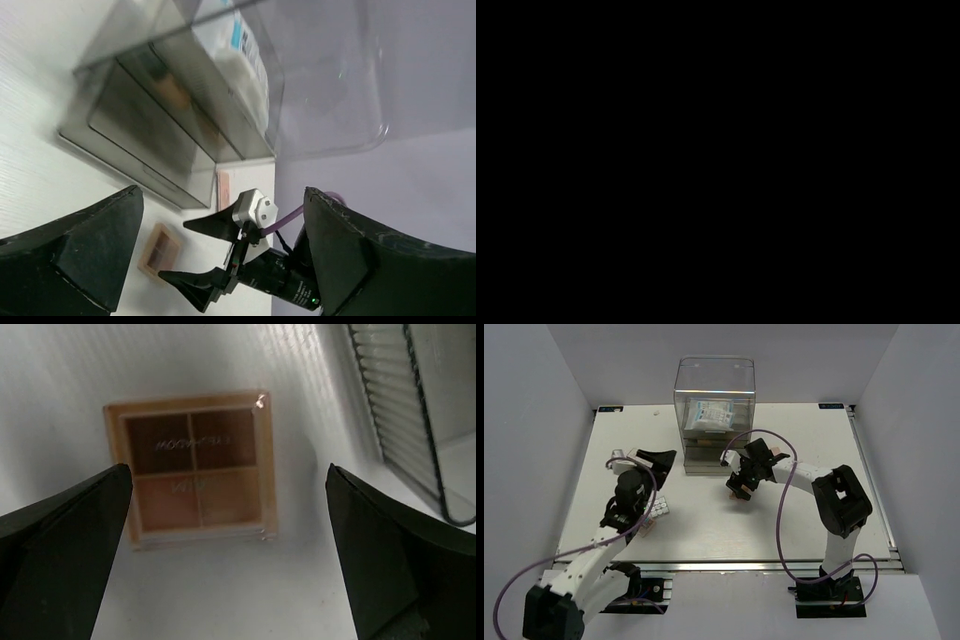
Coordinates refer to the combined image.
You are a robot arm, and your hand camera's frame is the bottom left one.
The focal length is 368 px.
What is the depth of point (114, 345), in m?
0.147
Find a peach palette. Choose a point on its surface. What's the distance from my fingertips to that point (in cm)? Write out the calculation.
Where the fingertips would meet: pixel (228, 474), depth ≈ 14.9 cm
Peach palette: pixel (194, 470), depth ≈ 15.6 cm
Forward = object depth - fingertip depth = 15.6 - 14.9 = 0.7 cm
Right of the fingertips ≈ -1.4 cm
Down from the fingertips ≈ -0.1 cm
Total distance = sqrt(forward^2 + right^2 + down^2) = sqrt(0.7^2 + (-1.4)^2 + (-0.1)^2) = 1.6 cm
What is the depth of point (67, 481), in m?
0.161
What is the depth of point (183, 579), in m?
0.176
